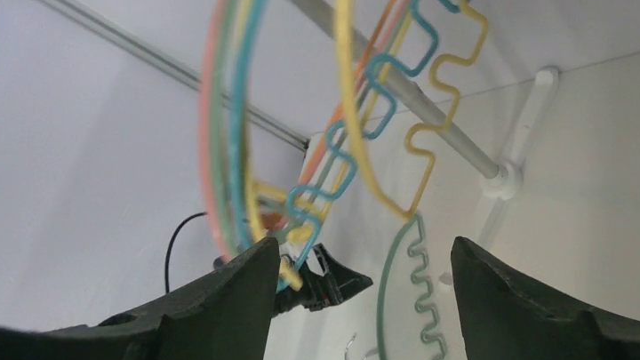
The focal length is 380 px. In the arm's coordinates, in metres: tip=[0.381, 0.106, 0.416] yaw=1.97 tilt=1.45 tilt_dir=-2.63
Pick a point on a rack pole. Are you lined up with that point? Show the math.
Rack pole: pixel (316, 8)
Spot straight below the gripper: (617, 350)
Offset right in the picture ≈ -0.069 m
Offset up in the picture ≈ 0.225 m
Picture right, in the arm's axes = (cos(yaw), sin(yaw)) = (cos(1.97), sin(1.97)) = (-0.389, 0.921)
Picture up, in the arm's axes = (-sin(yaw), cos(yaw)) = (-0.921, -0.389)
Move = offset right × picture right + offset up × picture up = -0.069 × (-0.389, 0.921) + 0.225 × (-0.921, -0.389) = (-0.180, -0.151) m
Target = tip + move = (0.381, 0.106) + (-0.180, -0.151) = (0.201, -0.045) m
Length of the move = √((-0.180)² + (-0.151)²) = 0.235 m
Lined up (within 0.02 m)? 0.235 ≥ 0.02, so no
